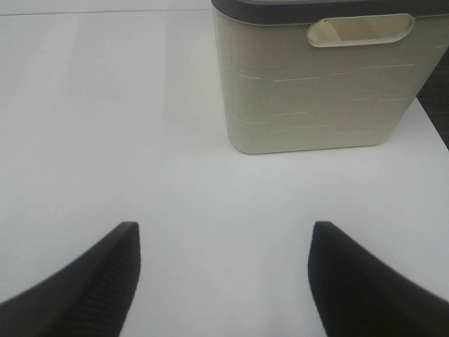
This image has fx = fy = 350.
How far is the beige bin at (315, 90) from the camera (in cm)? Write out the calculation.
True size ≈ 20.9 cm
Edges: (220, 77), (428, 77)
Size in pixels = 428 − 220 = 208 px
Depth = focal length × true size ÷ size in pixels = 350 × 20.9 ÷ 208 = 35.2 cm
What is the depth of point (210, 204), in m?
0.42
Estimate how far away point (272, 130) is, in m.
0.41
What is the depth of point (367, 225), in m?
0.40
